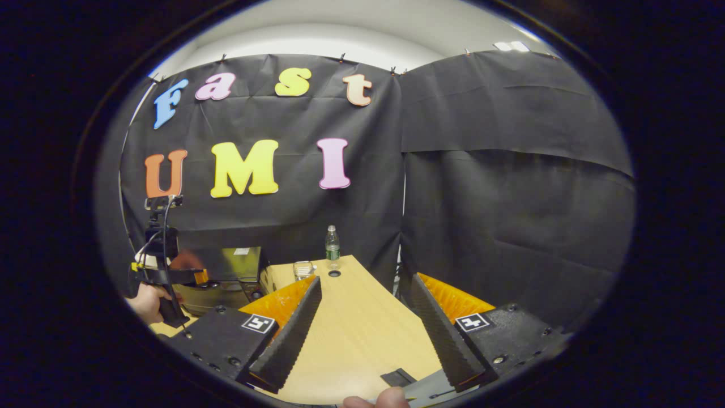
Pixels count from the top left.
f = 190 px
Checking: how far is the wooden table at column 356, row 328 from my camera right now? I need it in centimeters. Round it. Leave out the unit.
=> 41
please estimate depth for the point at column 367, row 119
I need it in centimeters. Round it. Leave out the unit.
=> 92
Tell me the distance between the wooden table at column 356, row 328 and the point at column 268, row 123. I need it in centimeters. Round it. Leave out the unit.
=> 102
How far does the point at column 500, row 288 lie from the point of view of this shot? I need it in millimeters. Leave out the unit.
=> 531
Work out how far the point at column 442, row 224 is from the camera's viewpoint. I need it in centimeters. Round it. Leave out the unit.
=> 85
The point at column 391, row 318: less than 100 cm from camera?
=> Yep
